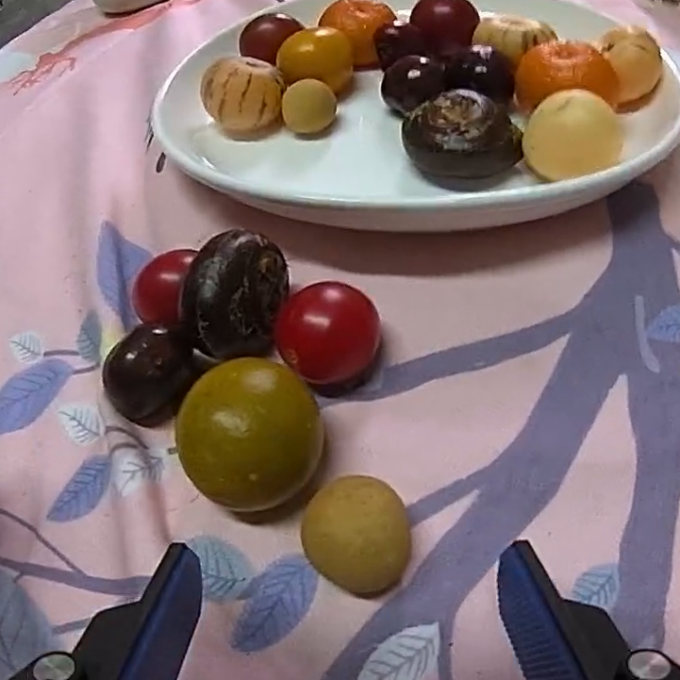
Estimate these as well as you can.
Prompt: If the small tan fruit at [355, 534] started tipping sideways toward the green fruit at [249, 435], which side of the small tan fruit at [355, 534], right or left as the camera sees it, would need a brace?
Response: left

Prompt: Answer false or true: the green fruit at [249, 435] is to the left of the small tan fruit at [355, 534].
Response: true

